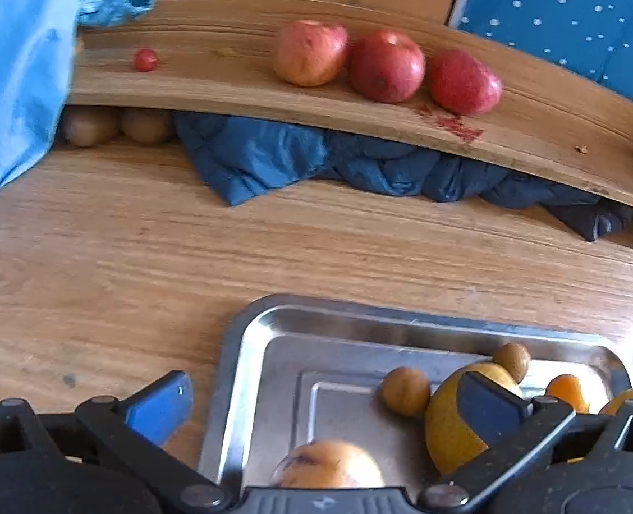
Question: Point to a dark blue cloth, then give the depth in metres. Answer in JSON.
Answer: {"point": [321, 154], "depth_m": 0.339}

